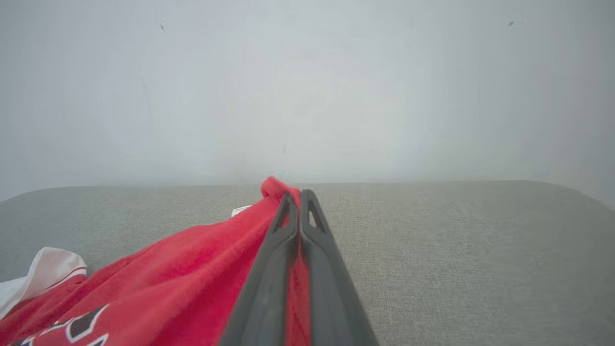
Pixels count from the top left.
The depth of the point at (323,149) is 19.1 inches.
The image puts the point at (456,158) at a depth of 18.1 inches.
From the look of it, the point at (340,99) is 17.0 inches from the camera.
For the point at (476,92) versus the point at (168,96), closer to the camera is the point at (476,92).
Of the point at (505,64) and the point at (444,327), the camera is farther from the point at (505,64).
